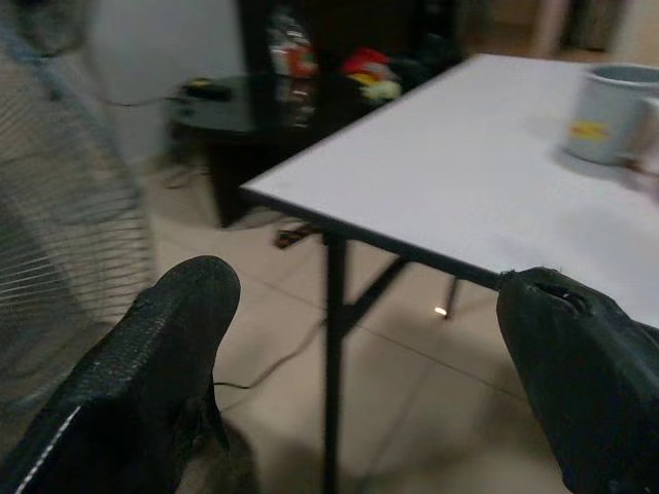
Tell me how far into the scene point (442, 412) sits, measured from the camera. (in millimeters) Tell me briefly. Close to 870 millimetres.
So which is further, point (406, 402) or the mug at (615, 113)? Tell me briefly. Point (406, 402), I'd say.
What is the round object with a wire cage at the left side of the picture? It is an electric fan.
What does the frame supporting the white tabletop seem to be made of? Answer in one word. Metal
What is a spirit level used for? A spirit level is used to check whether a surface is perfectly horizontal or vertical.
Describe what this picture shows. A blurry indoor view shows a white-topped table with a mug on it, a wire-caged fan on the left, a dark low table with items on it behind, and two dark gripper fingers in the foreground.
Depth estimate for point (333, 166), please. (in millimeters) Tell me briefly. Around 424 millimetres.
